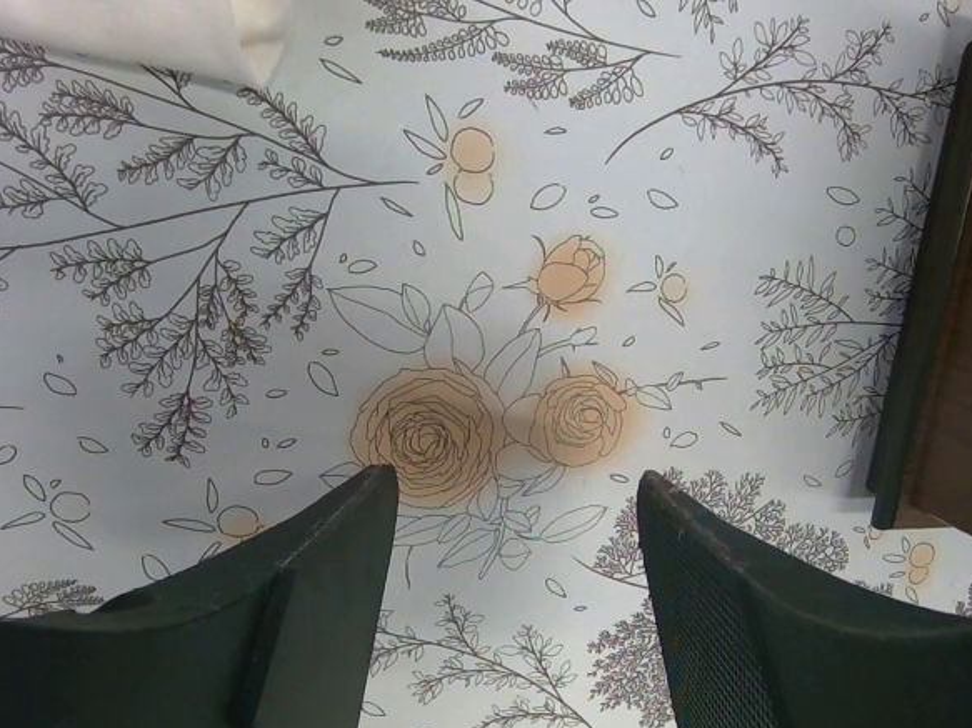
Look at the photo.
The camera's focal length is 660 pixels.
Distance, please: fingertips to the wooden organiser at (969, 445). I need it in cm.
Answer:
13.1 cm.
